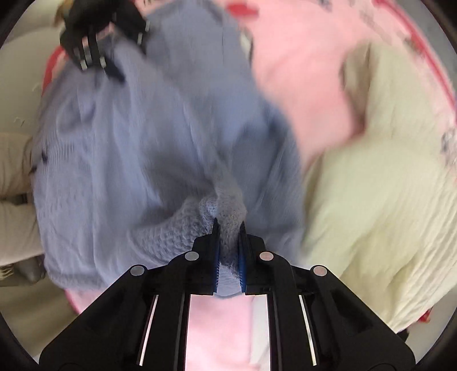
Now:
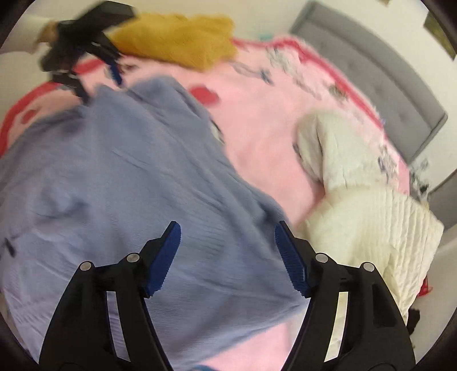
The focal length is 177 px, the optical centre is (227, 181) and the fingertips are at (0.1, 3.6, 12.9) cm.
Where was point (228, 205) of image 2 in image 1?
[218, 109]
